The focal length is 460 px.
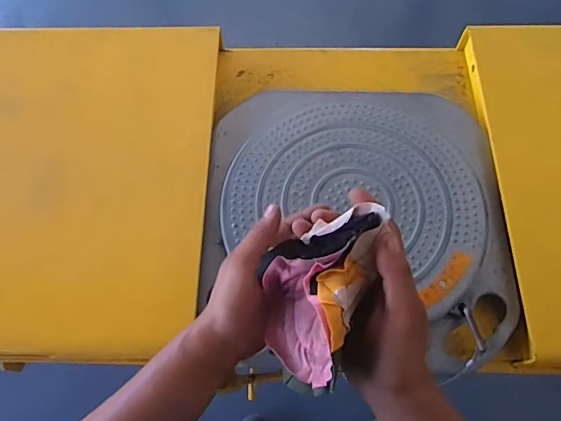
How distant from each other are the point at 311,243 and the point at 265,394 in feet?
1.103

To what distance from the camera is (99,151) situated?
23.55 inches

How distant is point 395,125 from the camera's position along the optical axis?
635 millimetres

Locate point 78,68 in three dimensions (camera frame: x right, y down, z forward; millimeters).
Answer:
(-297, -208, 667)

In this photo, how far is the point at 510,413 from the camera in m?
1.492

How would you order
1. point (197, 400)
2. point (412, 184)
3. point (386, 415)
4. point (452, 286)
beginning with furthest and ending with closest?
point (412, 184) > point (452, 286) > point (197, 400) > point (386, 415)

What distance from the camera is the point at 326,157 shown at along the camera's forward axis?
24.23 inches

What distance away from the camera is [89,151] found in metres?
0.598

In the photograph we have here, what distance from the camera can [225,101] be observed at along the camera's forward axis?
718mm

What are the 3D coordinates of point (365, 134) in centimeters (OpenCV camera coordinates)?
(11.7, -10.4, 62.8)

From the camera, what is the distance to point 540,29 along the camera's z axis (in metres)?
0.707

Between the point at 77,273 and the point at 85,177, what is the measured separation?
12.4 centimetres

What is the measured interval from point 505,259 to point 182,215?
41.0 centimetres

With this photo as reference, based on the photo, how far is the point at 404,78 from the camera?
2.398 ft

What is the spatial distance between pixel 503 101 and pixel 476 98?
5.3 cm

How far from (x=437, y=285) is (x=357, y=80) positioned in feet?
1.185

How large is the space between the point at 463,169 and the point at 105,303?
1.617 ft

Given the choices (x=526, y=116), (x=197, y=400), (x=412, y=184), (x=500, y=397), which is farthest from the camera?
(x=500, y=397)

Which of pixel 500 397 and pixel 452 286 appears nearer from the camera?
pixel 452 286

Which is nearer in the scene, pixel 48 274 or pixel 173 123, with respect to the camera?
pixel 48 274

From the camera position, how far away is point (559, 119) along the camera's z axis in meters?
0.669

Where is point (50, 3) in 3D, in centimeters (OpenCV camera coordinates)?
(-113.9, -102.3, 224.7)

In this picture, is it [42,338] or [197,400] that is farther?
[42,338]
